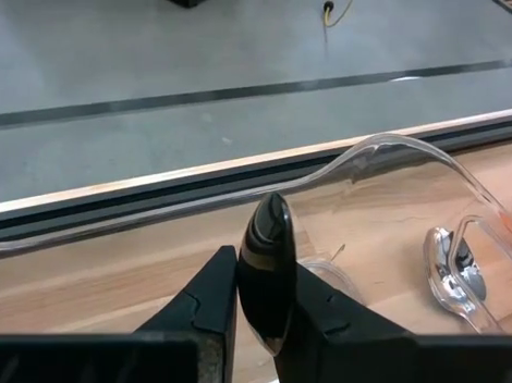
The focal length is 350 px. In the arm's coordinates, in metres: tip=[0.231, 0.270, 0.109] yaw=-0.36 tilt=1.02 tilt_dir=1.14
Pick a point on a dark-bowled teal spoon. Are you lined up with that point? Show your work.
Dark-bowled teal spoon: pixel (267, 256)
Going straight down, the gripper lands at: (249, 260)
Gap right in the image ≈ -0.001 m
Gap up in the image ≈ -0.012 m
Image right, in the arm's axes = (cos(yaw), sin(yaw)) = (cos(-0.36), sin(-0.36)) = (0.936, -0.352)
Image up, in the arm's axes = (-sin(yaw), cos(yaw)) = (0.352, 0.936)
Move = gap right * image right + gap up * image up = -0.001 * (0.936, -0.352) + (-0.012) * (0.352, 0.936) = (-0.005, -0.011) m
New position = tip + move = (0.231, 0.270) + (-0.005, -0.011) = (0.226, 0.259) m
Distance to move = sqrt((-0.005)^2 + (-0.011)^2) = 0.012 m
Lined up (within 0.02 m)? 0.012 < 0.02, so yes
